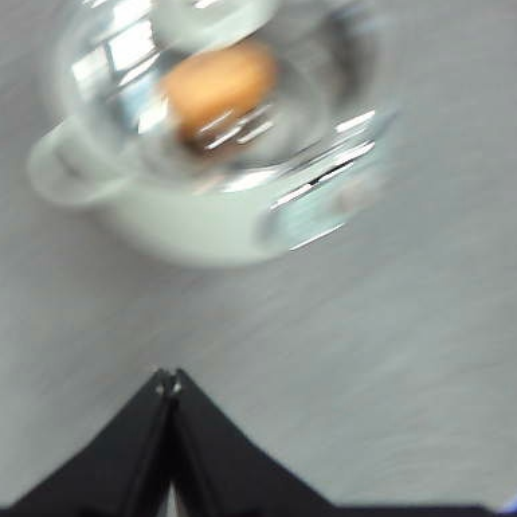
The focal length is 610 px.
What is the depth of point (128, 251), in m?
0.525
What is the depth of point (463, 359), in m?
0.454
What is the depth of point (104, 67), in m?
0.467
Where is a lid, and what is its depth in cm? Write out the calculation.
Pixel: (211, 65)
Endpoints: (49, 67), (378, 67)
Span in pixels = 378 - 49 = 329 px
True span ≈ 22.8 cm
Distance = focal length × true span / span in pixels = 610 × 22.8 / 329 = 42.3 cm
